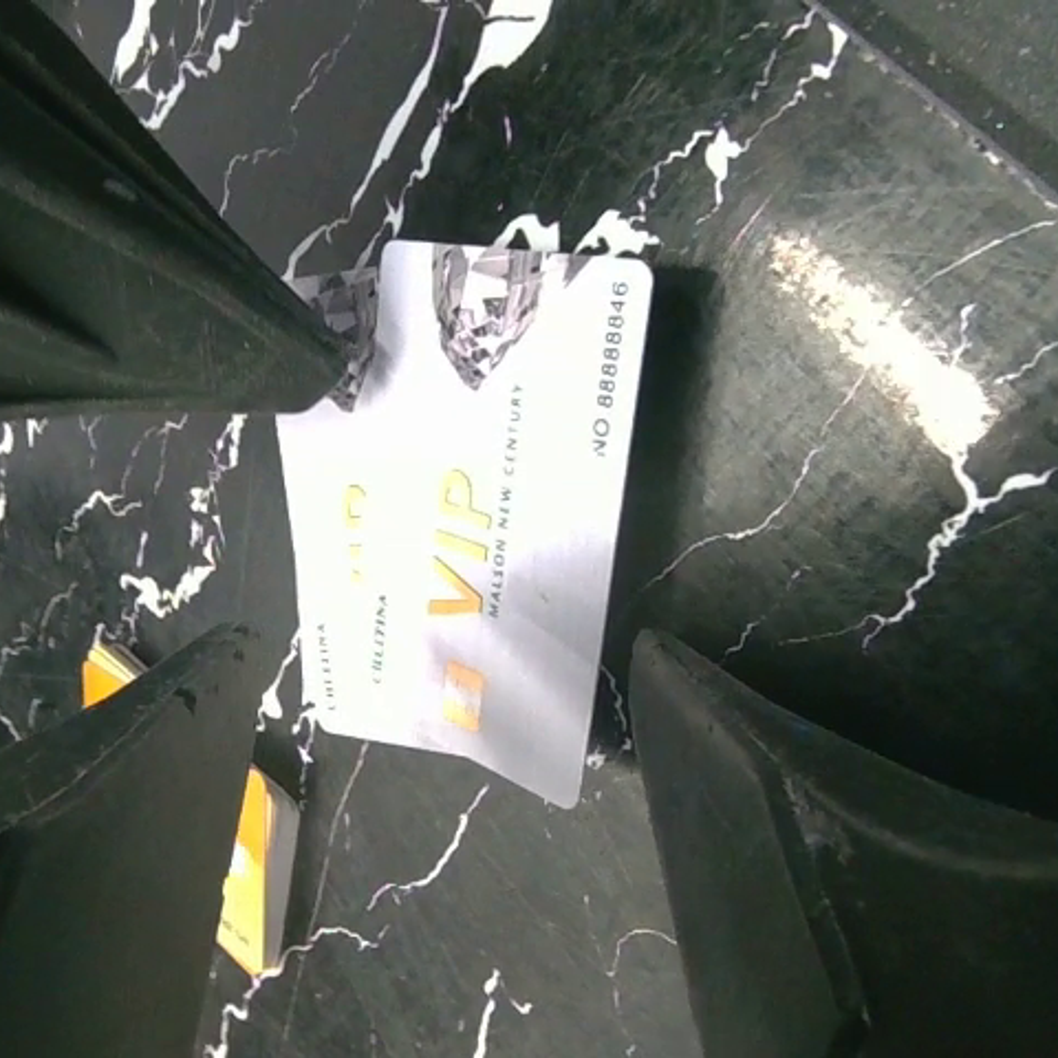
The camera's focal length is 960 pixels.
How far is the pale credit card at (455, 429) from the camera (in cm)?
17.1
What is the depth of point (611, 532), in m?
0.140
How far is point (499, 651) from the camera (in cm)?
15.9
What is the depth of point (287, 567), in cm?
21.5
